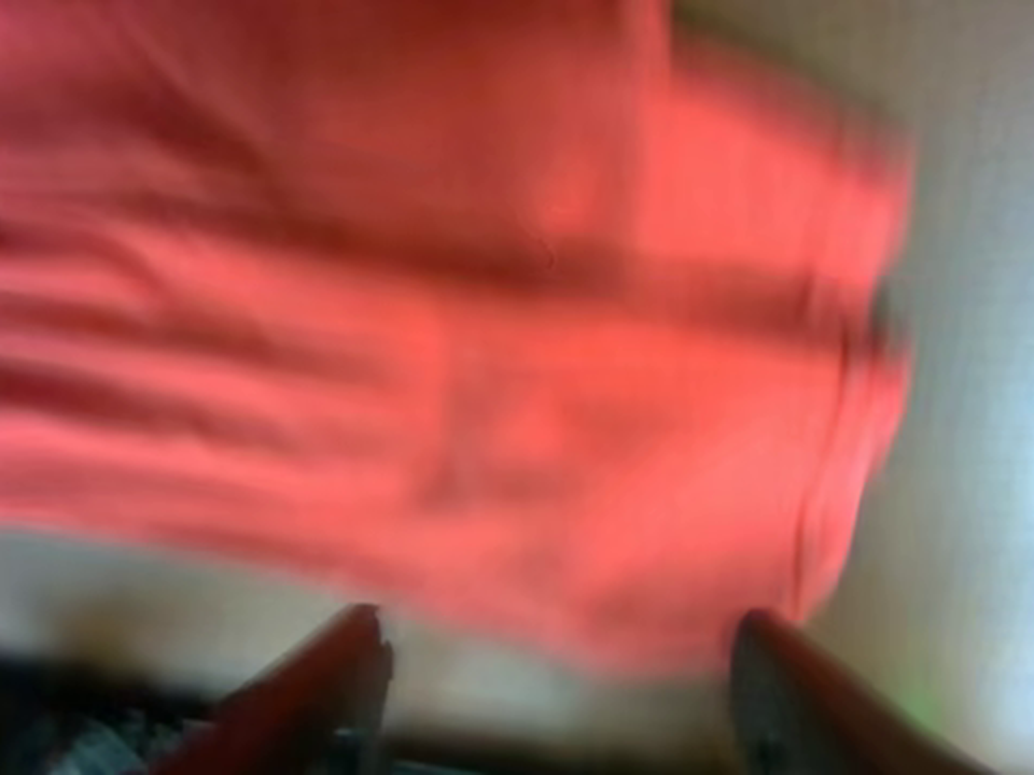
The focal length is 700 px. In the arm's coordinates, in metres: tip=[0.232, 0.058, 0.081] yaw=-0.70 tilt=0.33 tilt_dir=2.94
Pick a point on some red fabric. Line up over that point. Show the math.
Red fabric: at (373, 283)
Going straight down, the gripper lands at: (666, 334)
Error right in the picture: about -0.077 m
Error up in the picture: about 0.003 m
Picture right, in the arm's axes = (cos(yaw), sin(yaw)) = (cos(-0.70), sin(-0.70)) = (0.765, -0.644)
Picture up, in the arm's axes = (-sin(yaw), cos(yaw)) = (0.644, 0.765)
Move = error right * picture right + error up * picture up = -0.077 * (0.765, -0.644) + 0.003 * (0.644, 0.765) = (-0.057, 0.052) m
New position = tip + move = (0.232, 0.058) + (-0.057, 0.052) = (0.175, 0.110) m
Length of the move = sqrt((-0.057)^2 + 0.052^2) = 0.077 m
Lined up already (within 0.02 m)? 0.077 >= 0.02, so no
